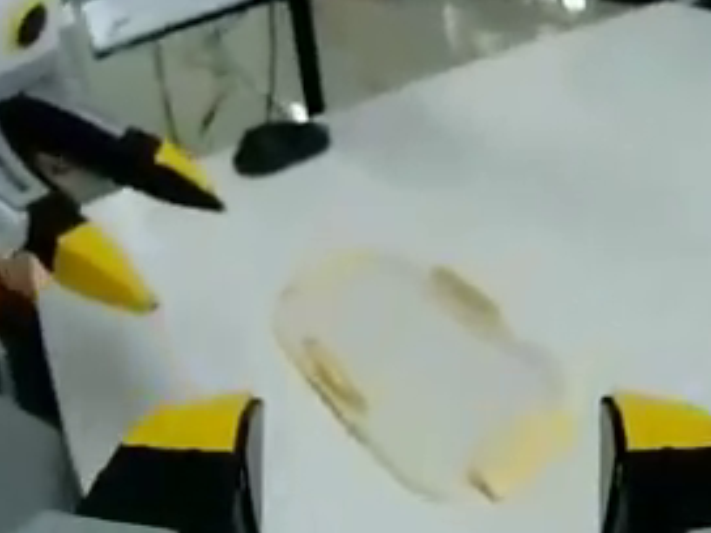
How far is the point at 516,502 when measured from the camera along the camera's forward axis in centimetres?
24.6

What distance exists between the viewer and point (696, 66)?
64.1 cm

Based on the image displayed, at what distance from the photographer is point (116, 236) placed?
470 mm

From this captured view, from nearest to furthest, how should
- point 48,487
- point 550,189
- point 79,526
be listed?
1. point 79,526
2. point 48,487
3. point 550,189

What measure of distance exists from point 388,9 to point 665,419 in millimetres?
4327

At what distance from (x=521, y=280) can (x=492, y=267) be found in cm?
2.5

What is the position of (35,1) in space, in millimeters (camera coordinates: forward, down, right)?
(209, -113, -158)

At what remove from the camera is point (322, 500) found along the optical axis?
0.264 meters

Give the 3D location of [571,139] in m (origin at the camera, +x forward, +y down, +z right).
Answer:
(0.516, -0.123, 0.217)

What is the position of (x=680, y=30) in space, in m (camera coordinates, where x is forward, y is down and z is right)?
(0.785, -0.396, 0.573)

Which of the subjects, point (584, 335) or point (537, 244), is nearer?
point (584, 335)

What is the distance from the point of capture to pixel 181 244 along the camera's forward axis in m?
0.453

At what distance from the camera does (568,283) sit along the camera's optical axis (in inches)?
14.12

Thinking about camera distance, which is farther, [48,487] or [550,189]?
[550,189]

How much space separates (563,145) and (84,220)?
0.444 meters

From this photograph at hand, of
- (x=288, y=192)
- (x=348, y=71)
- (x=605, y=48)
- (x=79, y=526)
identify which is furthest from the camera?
(x=348, y=71)

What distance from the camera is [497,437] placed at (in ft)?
0.909

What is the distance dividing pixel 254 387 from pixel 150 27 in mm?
436

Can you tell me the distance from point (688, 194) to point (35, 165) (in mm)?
478

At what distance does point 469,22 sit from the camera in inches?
134.86

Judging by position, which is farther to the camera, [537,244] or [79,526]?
[537,244]

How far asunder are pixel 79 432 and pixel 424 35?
340.1 cm

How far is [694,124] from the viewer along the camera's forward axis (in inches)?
20.01
